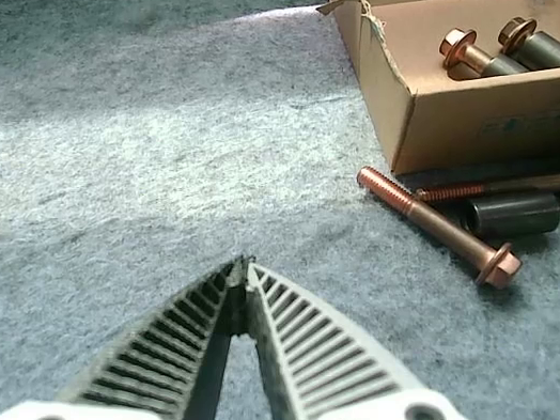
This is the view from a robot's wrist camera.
| point (315, 160) minus point (486, 415) depth | 6 cm |
| the long copper bolt at (436, 226) camera range | 20 cm |
| depth to point (277, 217) | 21 cm |
| the empty dark sleeve at (514, 212) distance from viewpoint | 19 cm |
| less depth (point (469, 401) vs point (115, 211)) | Point (469, 401) |
